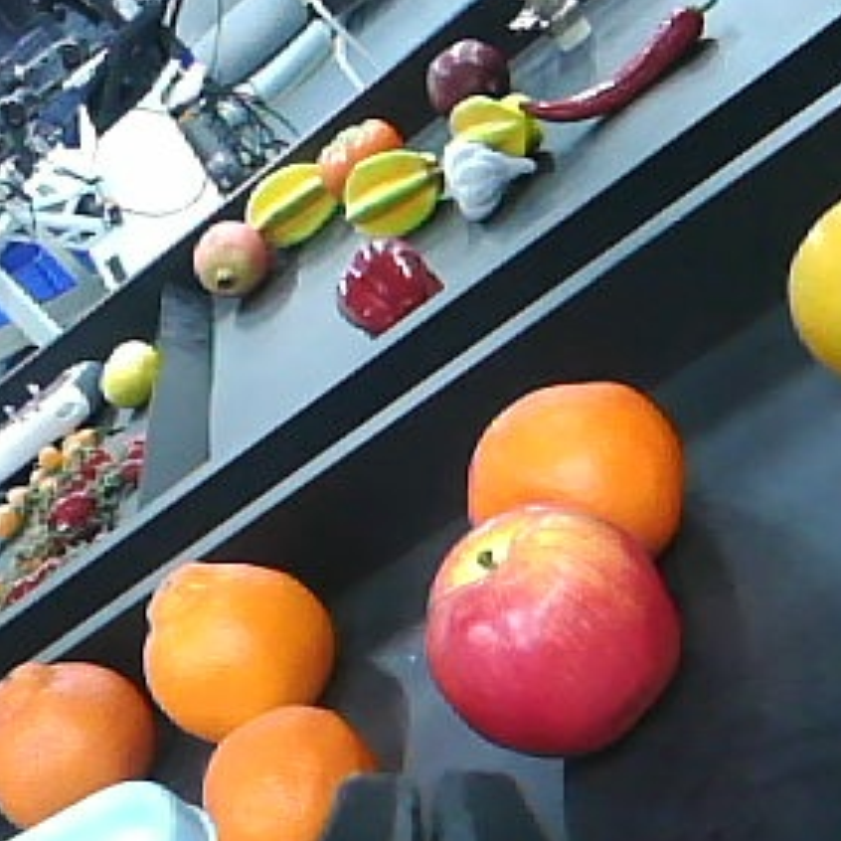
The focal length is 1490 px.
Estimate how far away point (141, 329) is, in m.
1.617
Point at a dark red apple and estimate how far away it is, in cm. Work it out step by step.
Position in the image: (550, 606)
Opposite edges: (427, 632), (678, 632)
Span in pixels = 678 - 427 = 251 px
Real span: about 9.4 cm
Distance from the camera = focal length * real span / span in pixels = 1490 * 9.4 / 251 = 55.8 cm
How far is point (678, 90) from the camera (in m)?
1.073
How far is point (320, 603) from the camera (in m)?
0.842
